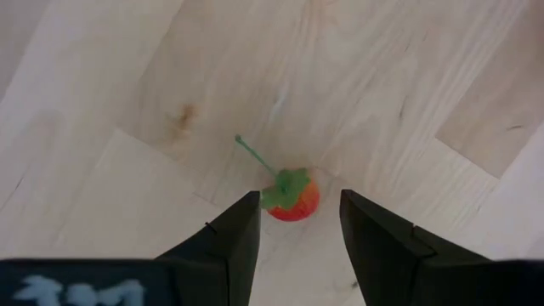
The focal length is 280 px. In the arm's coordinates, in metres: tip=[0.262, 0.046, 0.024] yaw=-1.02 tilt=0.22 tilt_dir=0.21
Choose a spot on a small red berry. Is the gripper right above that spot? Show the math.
Small red berry: pixel (291, 197)
Spot straight below the gripper: (288, 180)
Error right in the image: about 0.001 m
Error up in the image: about -0.009 m
Image right, in the arm's axes = (cos(yaw), sin(yaw)) = (cos(-1.02), sin(-1.02)) = (0.523, -0.852)
Image up, in the arm's axes = (-sin(yaw), cos(yaw)) = (0.852, 0.523)
Move = error right * image right + error up * image up = 0.001 * (0.523, -0.852) + (-0.009) * (0.852, 0.523) = (-0.007, -0.006) m
Goal = tip + move = (0.262, 0.046) + (-0.007, -0.006) = (0.255, 0.040) m
Distance to move = sqrt((-0.007)^2 + (-0.006)^2) = 0.009 m
Lined up (within 0.02 m)? 0.009 < 0.02, so yes
